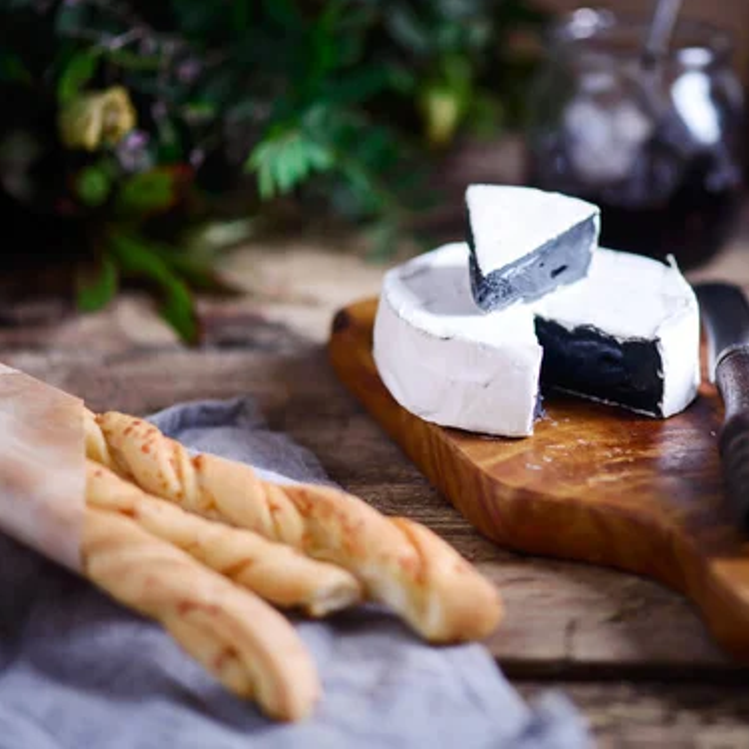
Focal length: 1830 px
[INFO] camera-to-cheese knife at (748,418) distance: 61.7 centimeters
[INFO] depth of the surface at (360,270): 90.8 centimeters
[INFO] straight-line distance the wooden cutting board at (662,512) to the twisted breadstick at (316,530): 11.7 centimeters
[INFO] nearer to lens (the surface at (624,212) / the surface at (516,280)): the surface at (516,280)
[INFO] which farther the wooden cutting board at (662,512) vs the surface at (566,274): the surface at (566,274)
